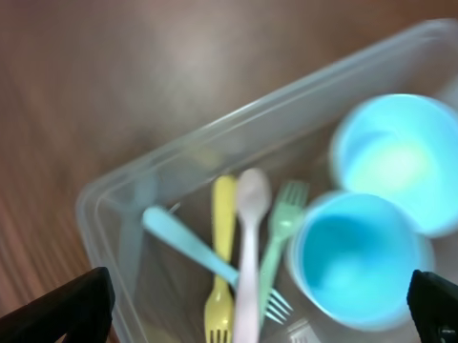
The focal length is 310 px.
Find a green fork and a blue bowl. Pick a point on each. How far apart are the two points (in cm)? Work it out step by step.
Green fork: at (283, 224), depth ≈ 29.4 cm
Blue bowl: at (408, 156), depth ≈ 29.6 cm
Gap across the image ≈ 13.6 cm
Depth gap = 29.6 - 29.4 = 0.2 cm
Distance = √(gap across the image² + depth gap²) = √(13.6² + 0.2²) = 13.6 cm
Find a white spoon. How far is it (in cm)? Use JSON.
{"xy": [254, 195], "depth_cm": 30.3}
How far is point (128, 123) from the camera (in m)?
0.317
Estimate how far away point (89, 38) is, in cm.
33.6
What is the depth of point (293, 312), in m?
0.285
